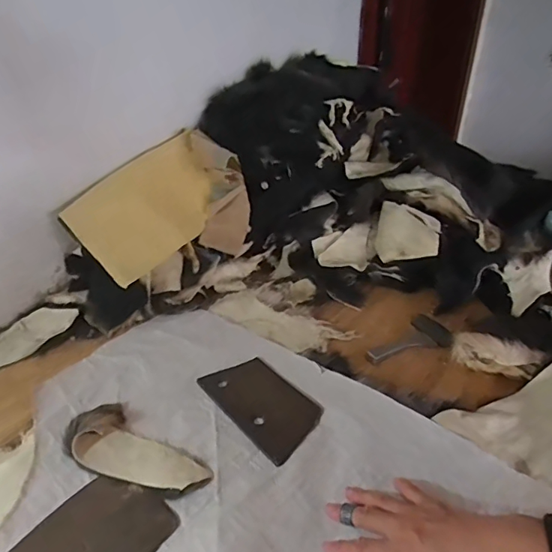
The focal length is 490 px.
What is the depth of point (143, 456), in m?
0.552
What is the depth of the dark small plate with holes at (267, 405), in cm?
64.8
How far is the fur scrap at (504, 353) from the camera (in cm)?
65.8
